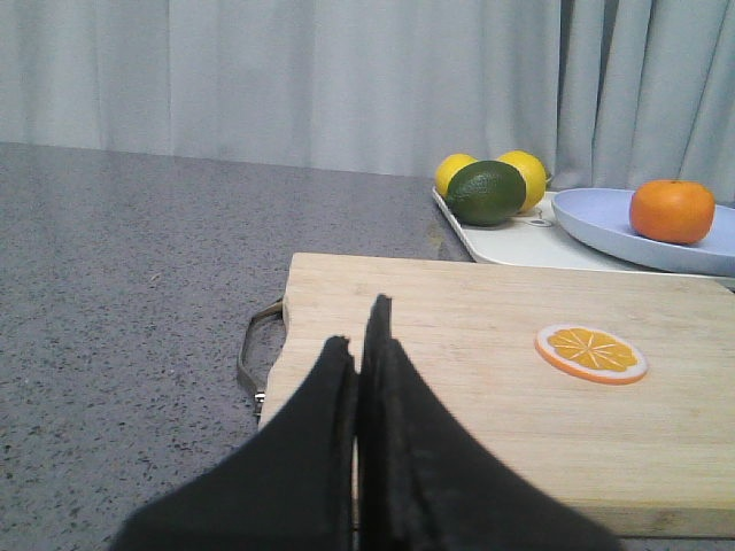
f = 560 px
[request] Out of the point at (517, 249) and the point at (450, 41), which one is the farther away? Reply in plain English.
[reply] I think the point at (450, 41).
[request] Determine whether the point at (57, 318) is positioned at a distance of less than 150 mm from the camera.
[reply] No
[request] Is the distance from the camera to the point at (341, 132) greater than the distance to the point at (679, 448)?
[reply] Yes
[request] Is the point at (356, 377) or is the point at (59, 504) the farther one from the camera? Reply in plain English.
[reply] The point at (59, 504) is more distant.
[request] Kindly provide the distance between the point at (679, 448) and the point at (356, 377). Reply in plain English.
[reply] Around 195 mm.
